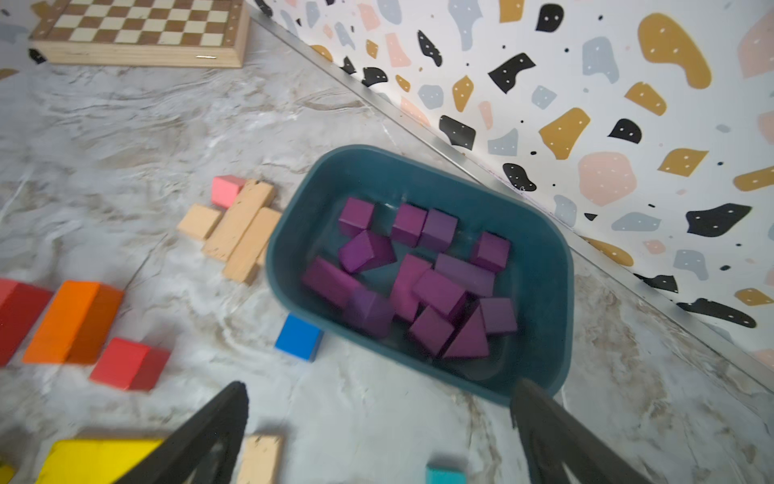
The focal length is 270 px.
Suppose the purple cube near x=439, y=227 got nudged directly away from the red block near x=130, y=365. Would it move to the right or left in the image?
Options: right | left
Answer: right
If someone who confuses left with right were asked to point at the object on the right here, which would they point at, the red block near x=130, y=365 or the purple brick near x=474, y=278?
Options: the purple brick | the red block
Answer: the red block
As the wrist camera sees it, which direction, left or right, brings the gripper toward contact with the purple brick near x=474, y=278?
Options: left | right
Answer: right
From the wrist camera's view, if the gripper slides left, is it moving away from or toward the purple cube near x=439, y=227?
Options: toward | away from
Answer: away from
